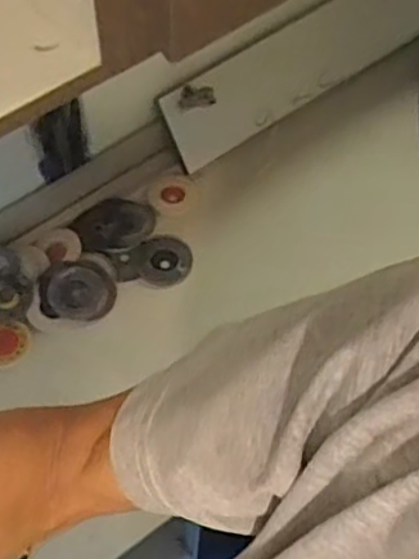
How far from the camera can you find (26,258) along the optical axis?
124.5cm

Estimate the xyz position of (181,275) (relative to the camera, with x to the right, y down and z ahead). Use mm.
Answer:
(-51, -5, 1295)

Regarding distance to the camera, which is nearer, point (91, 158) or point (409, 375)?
point (409, 375)

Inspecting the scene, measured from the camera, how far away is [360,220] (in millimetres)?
1505

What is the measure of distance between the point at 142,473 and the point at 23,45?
0.485 m

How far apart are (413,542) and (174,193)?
1.221 metres

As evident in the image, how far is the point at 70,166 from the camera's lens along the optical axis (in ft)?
4.295

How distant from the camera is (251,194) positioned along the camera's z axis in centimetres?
146.2

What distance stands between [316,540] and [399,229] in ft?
4.284

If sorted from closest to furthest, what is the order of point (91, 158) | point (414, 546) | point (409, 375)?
1. point (414, 546)
2. point (409, 375)
3. point (91, 158)

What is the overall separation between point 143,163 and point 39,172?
219 millimetres

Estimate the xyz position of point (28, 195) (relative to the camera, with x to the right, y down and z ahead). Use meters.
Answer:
(-0.332, -0.152, 1.306)

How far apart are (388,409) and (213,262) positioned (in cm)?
112.0

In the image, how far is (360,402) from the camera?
9.91 inches

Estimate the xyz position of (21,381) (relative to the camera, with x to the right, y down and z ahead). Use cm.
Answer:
(-31.9, 17.3, 118.4)

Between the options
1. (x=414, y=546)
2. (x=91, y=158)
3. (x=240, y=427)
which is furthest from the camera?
(x=91, y=158)

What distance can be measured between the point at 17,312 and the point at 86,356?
0.143 meters

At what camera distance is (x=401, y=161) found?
1.538 metres

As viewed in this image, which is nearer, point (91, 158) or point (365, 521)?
point (365, 521)

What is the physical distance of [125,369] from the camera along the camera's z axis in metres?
1.234

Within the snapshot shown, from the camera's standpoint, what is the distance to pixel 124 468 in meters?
0.306

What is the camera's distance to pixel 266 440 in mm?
277
